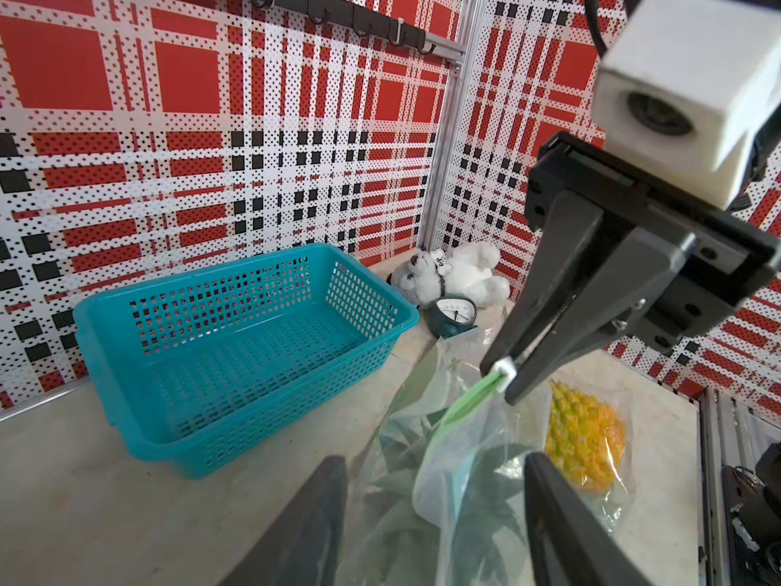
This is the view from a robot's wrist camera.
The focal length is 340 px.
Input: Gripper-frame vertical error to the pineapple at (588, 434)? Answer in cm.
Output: 25.8 centimeters down.
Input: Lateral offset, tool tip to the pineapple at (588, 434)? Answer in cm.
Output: 18.8 centimeters right.
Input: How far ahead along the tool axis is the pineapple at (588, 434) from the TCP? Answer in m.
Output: 0.227 meters.
